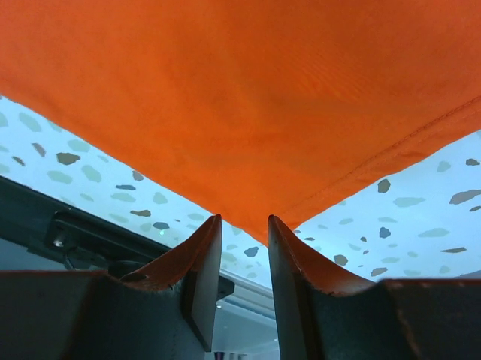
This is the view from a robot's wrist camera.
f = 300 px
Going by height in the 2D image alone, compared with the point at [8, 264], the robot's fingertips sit higher.
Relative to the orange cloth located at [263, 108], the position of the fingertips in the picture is lower.
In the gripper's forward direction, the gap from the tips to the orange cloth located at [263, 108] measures 0.058 m.
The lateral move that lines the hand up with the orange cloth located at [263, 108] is 0.011 m to the right.
